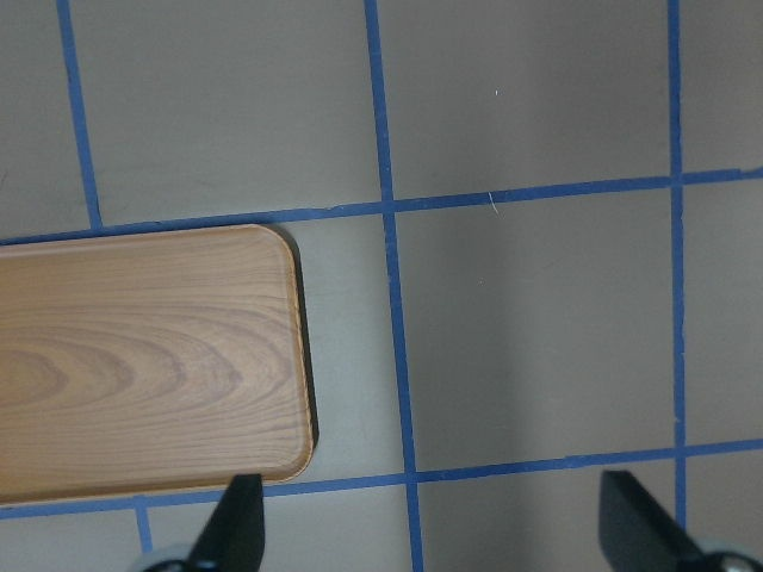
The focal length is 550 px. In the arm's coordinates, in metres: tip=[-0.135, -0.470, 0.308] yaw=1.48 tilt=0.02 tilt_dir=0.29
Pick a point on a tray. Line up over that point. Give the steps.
Tray: pixel (143, 358)
Going straight down, the gripper lands at: (397, 310)
Offset right in the picture ~ -0.218 m
Offset up in the picture ~ -0.038 m
Picture right, in the arm's axes = (cos(yaw), sin(yaw)) = (cos(1.48), sin(1.48)) = (0.091, 0.996)
Picture up, in the arm's axes = (-sin(yaw), cos(yaw)) = (-0.996, 0.091)
Move = offset right * picture right + offset up * picture up = -0.218 * (0.091, 0.996) + (-0.038) * (-0.996, 0.091) = (0.018, -0.221) m
Target = tip + move = (-0.135, -0.470) + (0.018, -0.221) = (-0.117, -0.691) m
Distance to move = sqrt(0.018**2 + (-0.221)**2) = 0.222 m
Lined up to begin with (within 0.02 m)? 0.222 >= 0.02, so no
